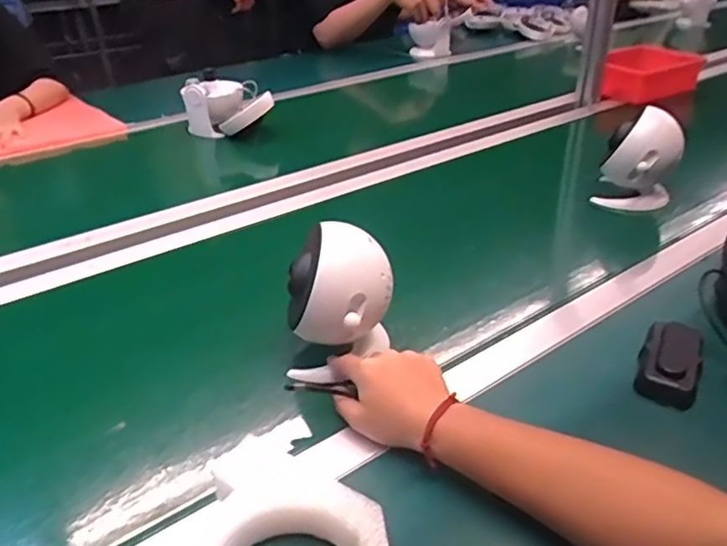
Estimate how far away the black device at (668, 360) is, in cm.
59.5
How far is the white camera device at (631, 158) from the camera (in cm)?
93.3
